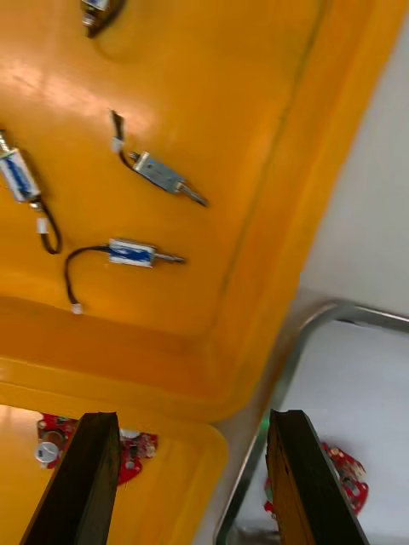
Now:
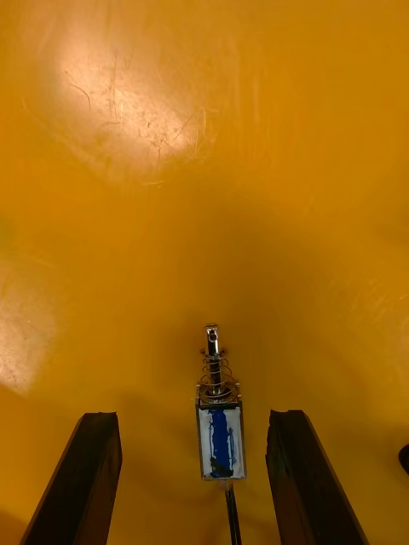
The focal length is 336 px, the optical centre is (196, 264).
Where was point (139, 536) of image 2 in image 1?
[16, 269]
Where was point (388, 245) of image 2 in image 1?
[68, 46]
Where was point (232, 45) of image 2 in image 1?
out of view
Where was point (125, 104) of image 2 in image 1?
out of view
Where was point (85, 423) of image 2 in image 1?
on the gripper
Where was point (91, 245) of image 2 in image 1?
out of view
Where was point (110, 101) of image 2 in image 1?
out of view
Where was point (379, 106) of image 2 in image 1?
out of view
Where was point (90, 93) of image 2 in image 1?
out of view
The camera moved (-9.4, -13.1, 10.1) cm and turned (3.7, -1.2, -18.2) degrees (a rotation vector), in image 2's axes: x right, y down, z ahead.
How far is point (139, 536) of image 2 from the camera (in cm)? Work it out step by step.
Same point in image 1: (16, 269)
Lens distortion: too large to triangulate
Depth: about 13.4 cm
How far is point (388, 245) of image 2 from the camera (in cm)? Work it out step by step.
Same point in image 1: (68, 46)
Lens distortion: small
Corrected for the turn = (68, 46) rotated by (-3.7, 1.2, 18.2) degrees = (148, 50)
Parallax in x = 148 - 388 = -240 px
Pixels from centre = 148 - 196 = -48 px
Depth = (focal length * move right - pixels from centre * move ahead) / parallax = (336 * (-9.4) - (-48) * 10.1) / (-240) = (-3158.4 - (-484.8)) / (-240) = -2673.6 / (-240) = 11.1 cm
